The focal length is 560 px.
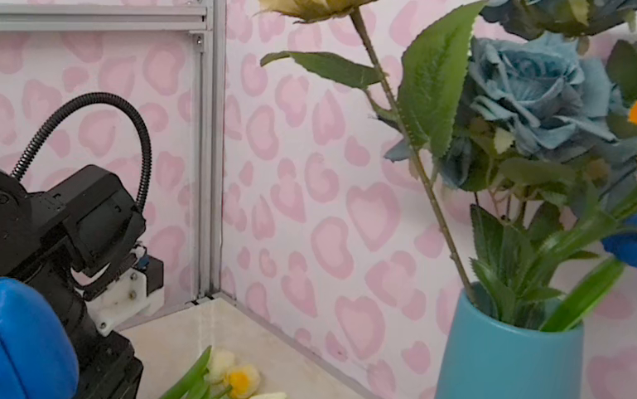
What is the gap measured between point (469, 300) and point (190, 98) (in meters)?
0.542

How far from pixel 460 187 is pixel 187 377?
36.5 centimetres

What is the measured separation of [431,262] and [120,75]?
1.490ft

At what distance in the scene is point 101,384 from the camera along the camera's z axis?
0.430 metres

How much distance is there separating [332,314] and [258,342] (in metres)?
0.105

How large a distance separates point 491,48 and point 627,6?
97 millimetres

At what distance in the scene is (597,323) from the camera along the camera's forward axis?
52.5 cm

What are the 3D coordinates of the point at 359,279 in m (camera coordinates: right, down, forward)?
(0.041, 0.088, 0.695)

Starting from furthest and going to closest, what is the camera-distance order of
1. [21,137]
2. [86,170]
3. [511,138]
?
[21,137] → [86,170] → [511,138]

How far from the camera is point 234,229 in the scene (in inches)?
33.44

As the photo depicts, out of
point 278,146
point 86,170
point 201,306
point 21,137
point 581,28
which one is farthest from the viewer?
point 201,306

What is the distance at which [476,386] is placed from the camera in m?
0.395

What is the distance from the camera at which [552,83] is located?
13.53 inches

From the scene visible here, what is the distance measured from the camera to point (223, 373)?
24.90 inches

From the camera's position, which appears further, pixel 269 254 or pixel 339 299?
pixel 269 254

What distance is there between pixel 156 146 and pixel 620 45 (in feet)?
1.882

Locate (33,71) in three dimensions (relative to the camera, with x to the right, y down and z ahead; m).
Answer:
(-0.361, -0.151, 0.638)

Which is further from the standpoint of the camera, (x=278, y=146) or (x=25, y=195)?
(x=278, y=146)

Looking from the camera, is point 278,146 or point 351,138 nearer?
point 351,138

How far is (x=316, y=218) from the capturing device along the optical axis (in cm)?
72.8

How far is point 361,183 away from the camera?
671 millimetres

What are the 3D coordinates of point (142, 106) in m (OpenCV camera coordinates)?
(-0.255, -0.125, 0.763)

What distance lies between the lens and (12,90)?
62.5 cm
